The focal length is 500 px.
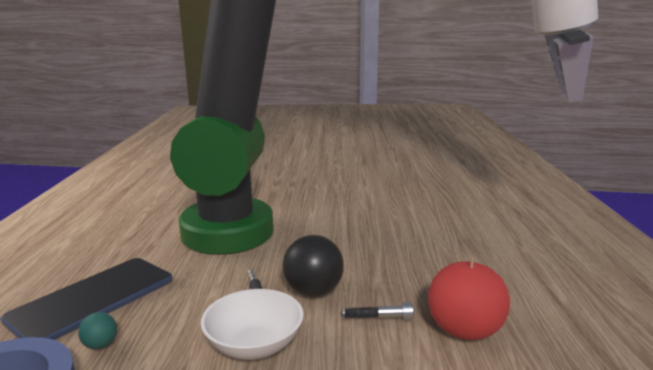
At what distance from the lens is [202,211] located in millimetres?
659

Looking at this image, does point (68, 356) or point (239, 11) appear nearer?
point (68, 356)

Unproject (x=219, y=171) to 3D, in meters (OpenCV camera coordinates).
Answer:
(-0.130, -0.016, 0.614)

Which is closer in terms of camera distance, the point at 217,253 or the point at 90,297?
the point at 90,297

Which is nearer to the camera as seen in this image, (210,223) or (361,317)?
(361,317)

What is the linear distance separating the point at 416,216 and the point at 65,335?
1.571ft

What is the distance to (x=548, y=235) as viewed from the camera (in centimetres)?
69.0

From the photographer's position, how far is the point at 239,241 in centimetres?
64.1

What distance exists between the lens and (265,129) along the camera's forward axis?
4.236ft

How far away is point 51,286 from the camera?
0.578 metres

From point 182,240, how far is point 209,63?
0.234 m

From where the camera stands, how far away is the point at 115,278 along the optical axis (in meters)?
0.576

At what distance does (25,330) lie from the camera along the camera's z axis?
486 mm

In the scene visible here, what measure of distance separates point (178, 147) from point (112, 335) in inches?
9.20

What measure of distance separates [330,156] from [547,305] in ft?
1.975

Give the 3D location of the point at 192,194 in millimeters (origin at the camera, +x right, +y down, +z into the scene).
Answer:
(-227, 16, 852)

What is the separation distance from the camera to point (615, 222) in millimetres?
728
